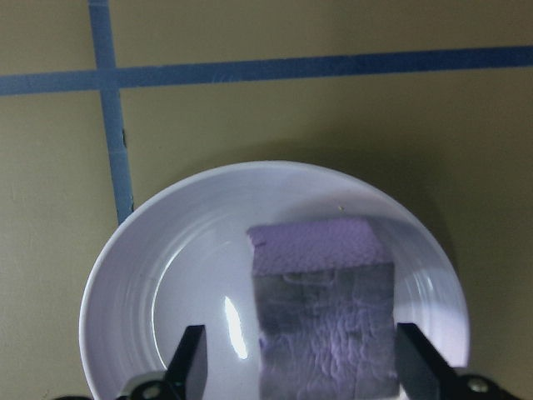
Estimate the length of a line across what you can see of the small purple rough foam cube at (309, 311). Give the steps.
Real size ≈ 5.1 cm
Edge pixels: (258, 315), (392, 305)
Size in the image = sqrt((392 - 258)^2 + (315 - 305)^2) = 134 px
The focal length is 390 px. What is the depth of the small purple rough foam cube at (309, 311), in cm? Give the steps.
Depth = focal length * real size / size in the image = 390 * 5.1 / 134 = 14.8 cm
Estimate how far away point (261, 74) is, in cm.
19.2
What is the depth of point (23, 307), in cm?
22.4
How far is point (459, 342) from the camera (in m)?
0.197
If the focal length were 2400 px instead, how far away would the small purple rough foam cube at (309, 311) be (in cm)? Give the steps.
Depth = focal length * real size / size in the image = 2400 * 5.1 / 134 = 91.3 cm
